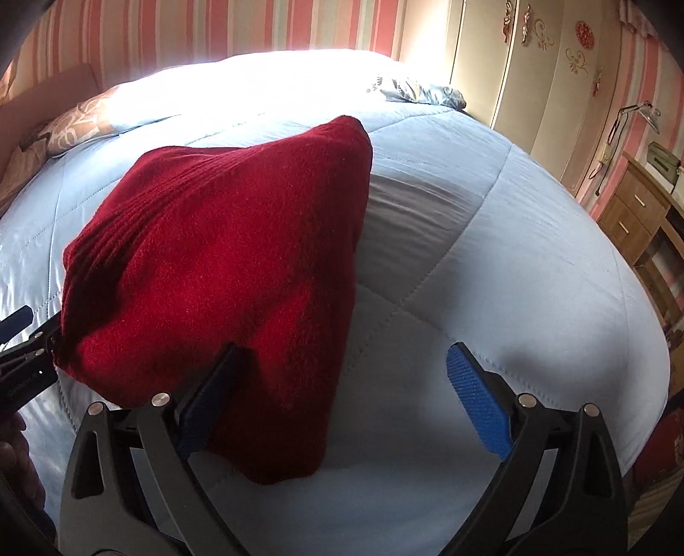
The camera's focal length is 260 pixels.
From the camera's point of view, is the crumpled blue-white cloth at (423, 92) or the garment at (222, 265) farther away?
crumpled blue-white cloth
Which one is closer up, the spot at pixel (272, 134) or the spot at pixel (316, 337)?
spot at pixel (316, 337)
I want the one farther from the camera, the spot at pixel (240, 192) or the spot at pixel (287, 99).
spot at pixel (287, 99)
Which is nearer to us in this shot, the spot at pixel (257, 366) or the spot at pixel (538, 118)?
spot at pixel (257, 366)
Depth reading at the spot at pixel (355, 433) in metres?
0.116
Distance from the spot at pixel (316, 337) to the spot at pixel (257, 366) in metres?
0.027
